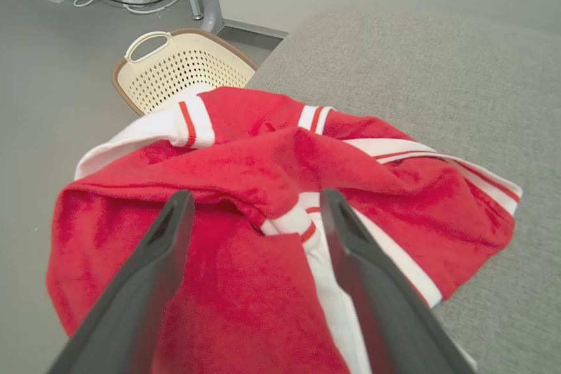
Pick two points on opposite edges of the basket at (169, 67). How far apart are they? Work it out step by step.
Actual span ≈ 27.0 cm
Edge pixels: (112, 83), (236, 49)
Apparent span = √((236 - 112)² + (83 - 49)²) = 129 px
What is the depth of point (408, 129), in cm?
23.3
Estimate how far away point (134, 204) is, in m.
0.12
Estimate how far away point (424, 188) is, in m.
0.17
